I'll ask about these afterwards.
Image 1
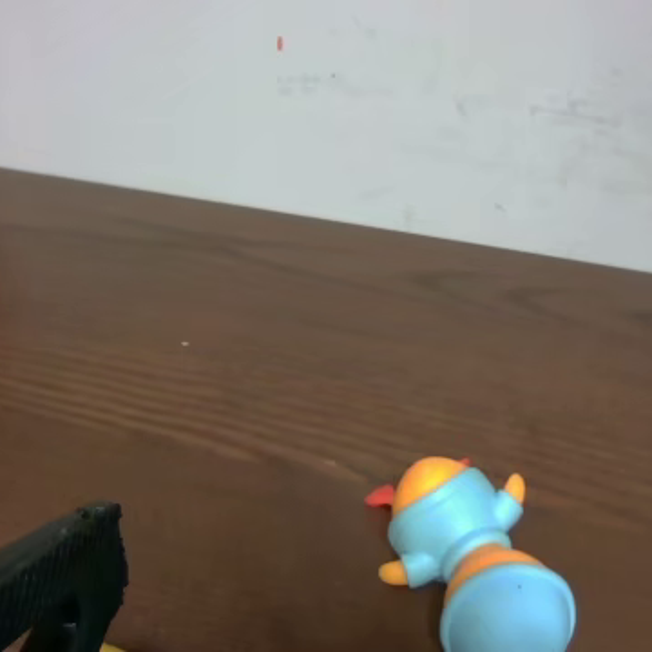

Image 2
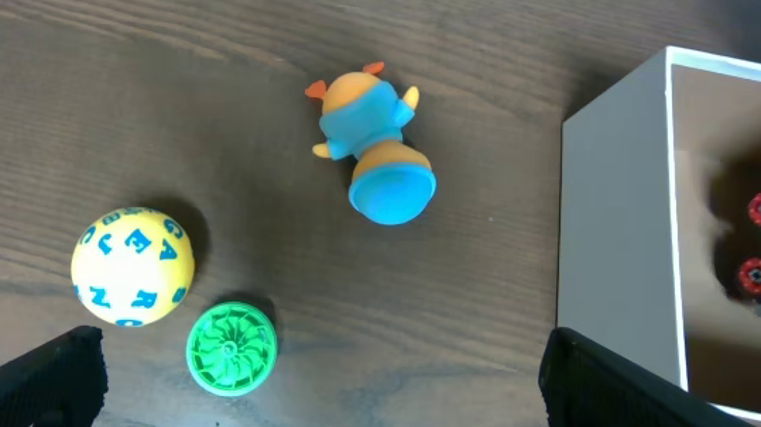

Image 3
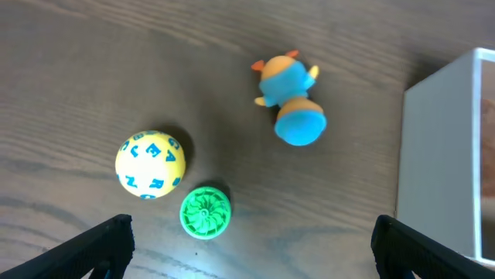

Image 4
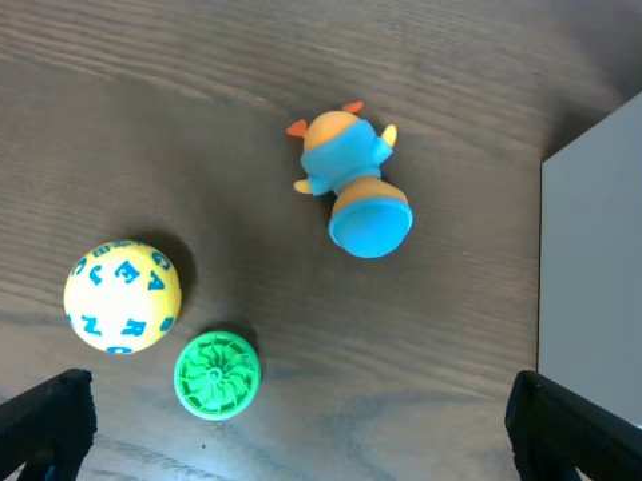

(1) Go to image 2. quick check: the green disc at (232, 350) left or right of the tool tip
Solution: Left, no doubt.
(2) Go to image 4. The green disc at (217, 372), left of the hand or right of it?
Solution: Pretty sure it's left.
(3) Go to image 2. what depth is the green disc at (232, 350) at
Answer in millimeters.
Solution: I'd estimate 258 mm.
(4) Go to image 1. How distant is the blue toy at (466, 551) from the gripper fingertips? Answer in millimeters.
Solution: 171 mm from the fingertips.
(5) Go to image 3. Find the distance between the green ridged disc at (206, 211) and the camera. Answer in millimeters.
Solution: About 250 mm.
